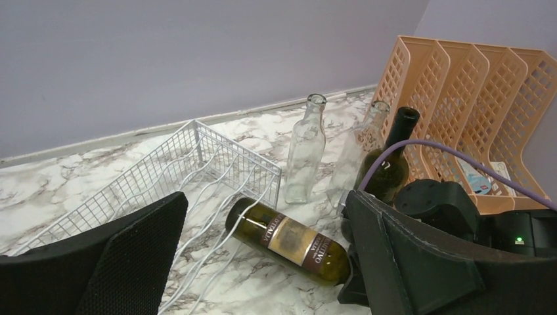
Best lateral move for the gripper to line up with the label: right.
the location of the labelled dark bottle seen at <273, 234> relative to the label seen at <300, 244>, in camera left/right, up/down, forward/back: 41 mm left, 13 mm up and 8 mm forward
